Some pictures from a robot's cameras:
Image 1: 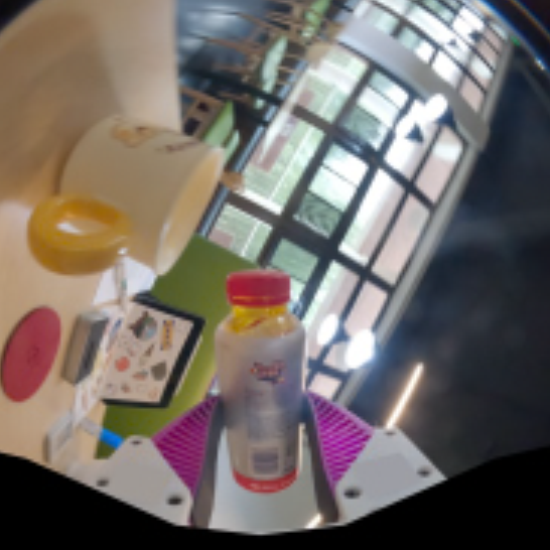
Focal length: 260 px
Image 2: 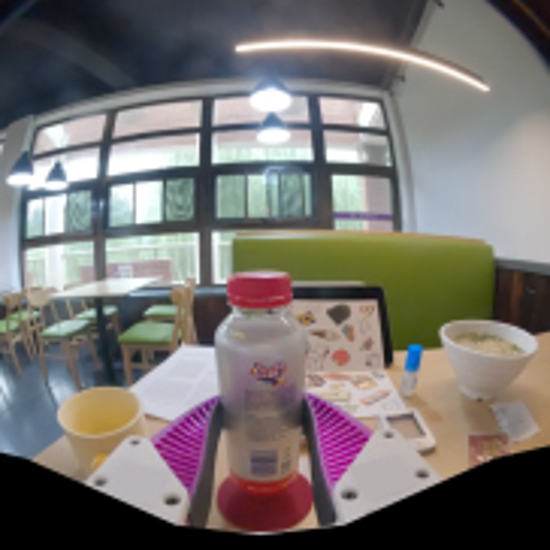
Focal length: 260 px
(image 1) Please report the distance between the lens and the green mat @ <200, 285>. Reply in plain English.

Around 1.08 m.

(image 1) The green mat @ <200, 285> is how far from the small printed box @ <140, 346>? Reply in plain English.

Looks like 0.63 m.

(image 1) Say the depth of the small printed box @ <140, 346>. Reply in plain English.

Depth: 0.46 m.

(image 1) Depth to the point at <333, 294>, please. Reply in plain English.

Close to 3.08 m.

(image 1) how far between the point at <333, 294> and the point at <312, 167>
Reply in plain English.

My estimate is 1.51 m.

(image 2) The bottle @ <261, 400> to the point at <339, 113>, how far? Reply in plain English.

About 3.37 m, straight-line.

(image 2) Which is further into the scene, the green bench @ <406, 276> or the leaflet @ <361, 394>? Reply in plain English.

I'd go with the green bench.

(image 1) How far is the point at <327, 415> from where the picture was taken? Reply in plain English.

Approximately 0.11 m.

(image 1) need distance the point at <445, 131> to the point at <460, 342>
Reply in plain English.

Just about 3.07 m.

